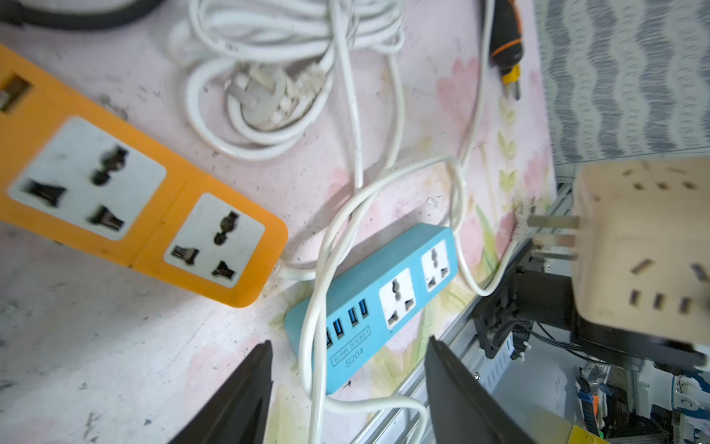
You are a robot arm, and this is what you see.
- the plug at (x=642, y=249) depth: 0.09 metres
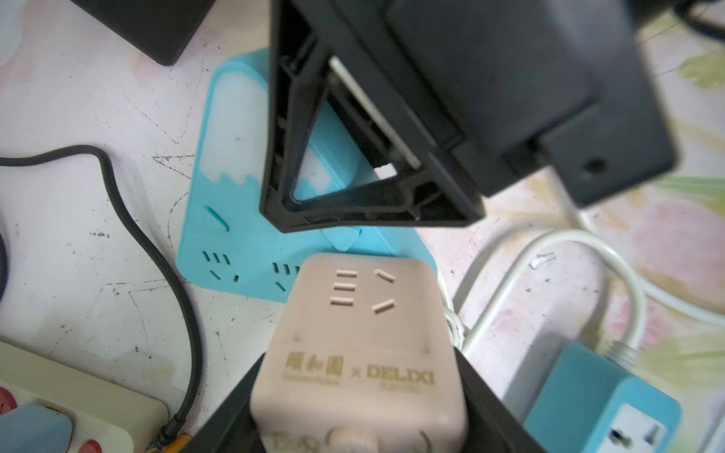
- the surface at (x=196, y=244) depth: 0.14 metres
